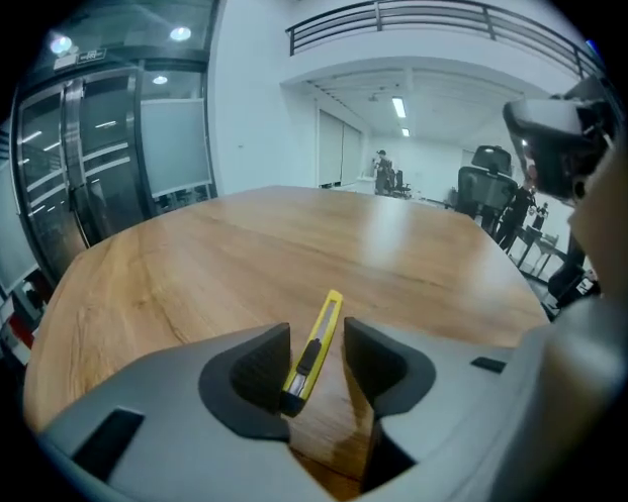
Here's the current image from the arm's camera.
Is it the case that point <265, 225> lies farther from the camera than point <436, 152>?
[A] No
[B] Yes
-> A
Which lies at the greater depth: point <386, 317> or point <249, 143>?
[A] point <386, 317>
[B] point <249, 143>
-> B
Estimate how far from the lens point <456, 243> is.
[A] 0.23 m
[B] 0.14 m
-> A
